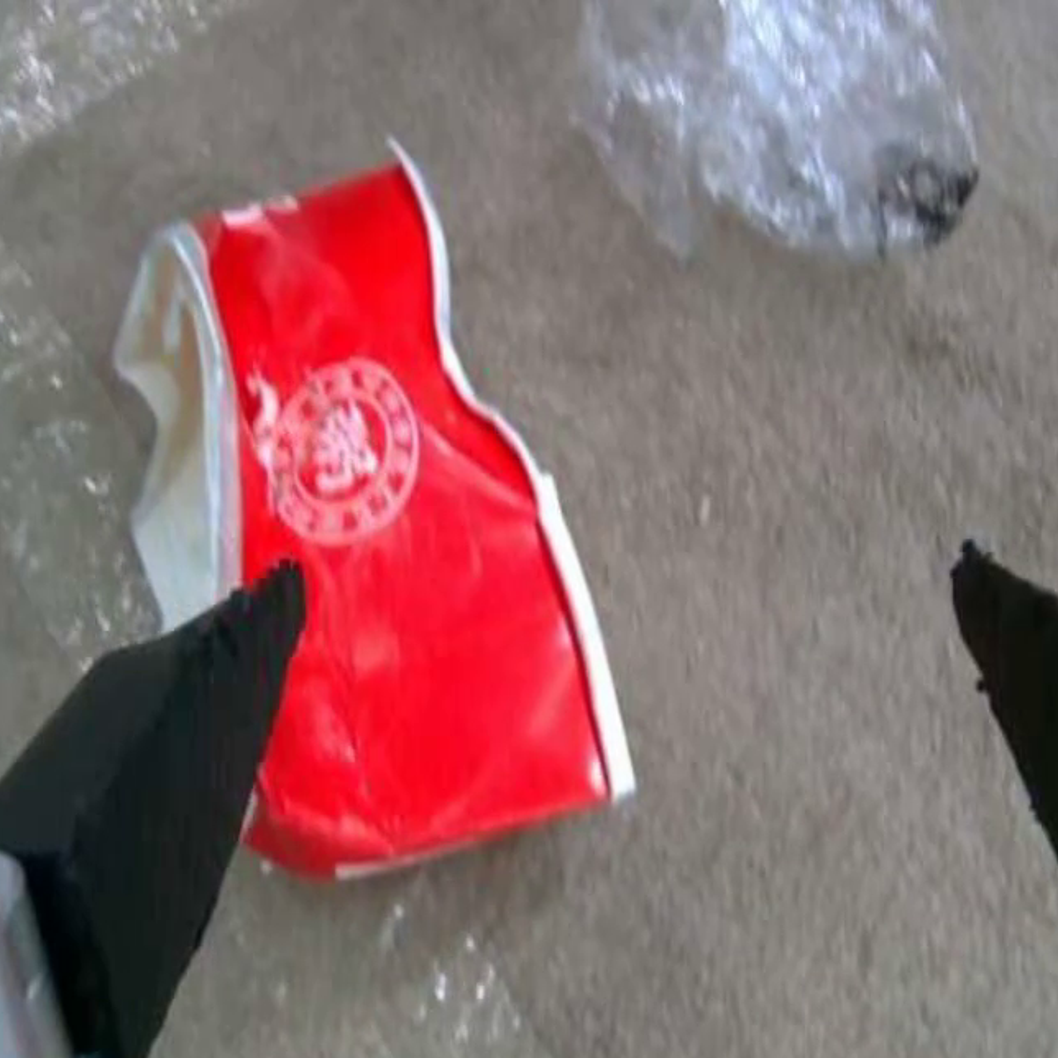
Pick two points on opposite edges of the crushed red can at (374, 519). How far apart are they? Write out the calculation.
Real span ≈ 10.6 cm
Edges: (155, 594), (536, 464)
Span in pixels = √((536 − 155)² + (594 − 464)²) = 403 px
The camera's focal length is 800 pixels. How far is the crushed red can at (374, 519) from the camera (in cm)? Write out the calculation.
Depth = focal length × real span / span in pixels = 800 × 10.6 / 403 = 21.0 cm
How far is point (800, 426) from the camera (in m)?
0.269
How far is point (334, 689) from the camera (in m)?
0.180
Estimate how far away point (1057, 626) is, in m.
0.100
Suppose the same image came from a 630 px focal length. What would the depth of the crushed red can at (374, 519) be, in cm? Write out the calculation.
Depth = focal length × real span / span in pixels = 630 × 10.6 / 403 = 16.6 cm
